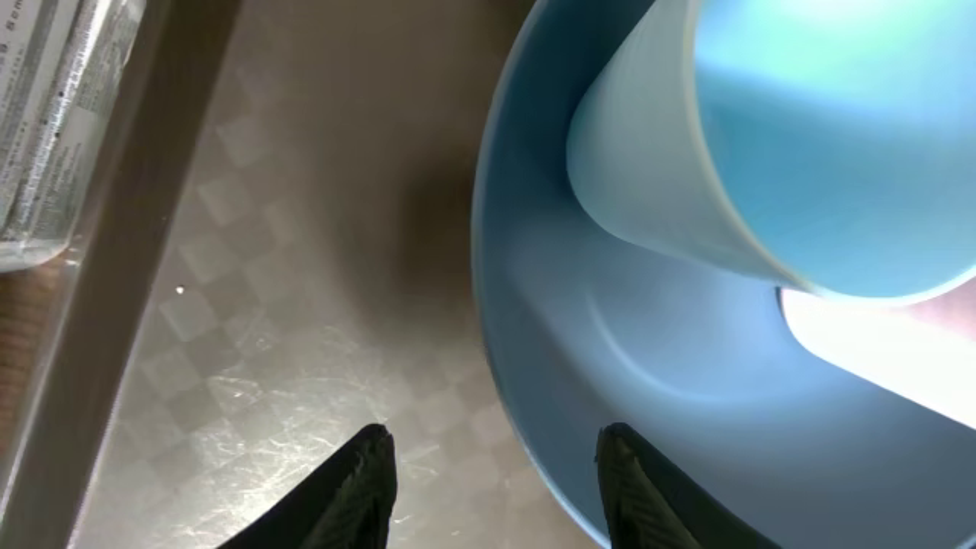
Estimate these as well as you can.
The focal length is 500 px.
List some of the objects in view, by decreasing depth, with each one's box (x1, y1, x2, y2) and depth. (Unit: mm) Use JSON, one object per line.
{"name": "blue plate", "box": [473, 0, 976, 549], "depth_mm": 160}
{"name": "clear plastic package", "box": [0, 0, 145, 271], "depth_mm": 107}

